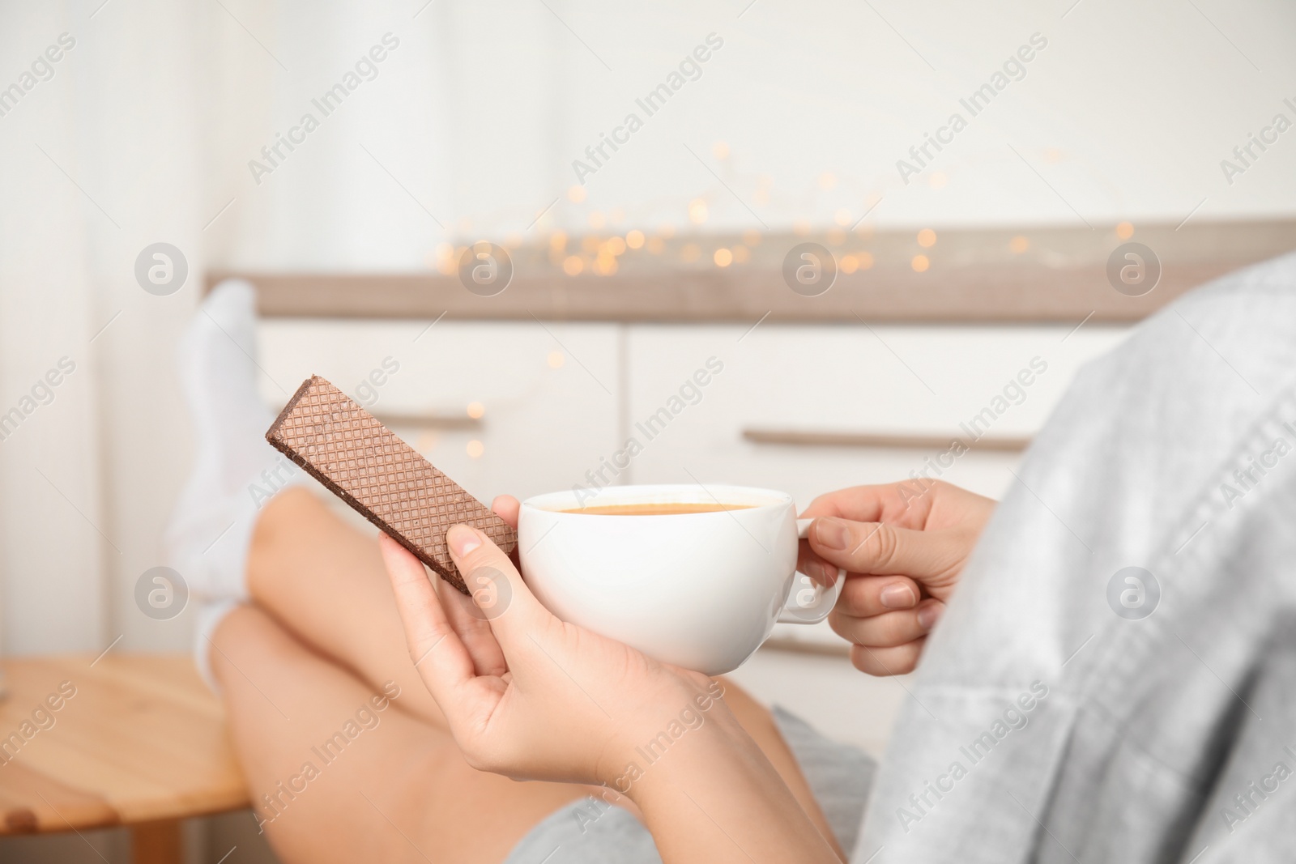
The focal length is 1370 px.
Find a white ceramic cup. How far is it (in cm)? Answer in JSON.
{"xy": [673, 570], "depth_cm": 49.6}
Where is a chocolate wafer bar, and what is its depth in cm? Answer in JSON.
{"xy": [380, 474], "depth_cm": 50.7}
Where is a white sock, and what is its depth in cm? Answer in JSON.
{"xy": [223, 446], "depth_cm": 94.8}
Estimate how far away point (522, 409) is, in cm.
107.5
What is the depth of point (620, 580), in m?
0.498
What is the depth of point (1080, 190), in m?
1.097
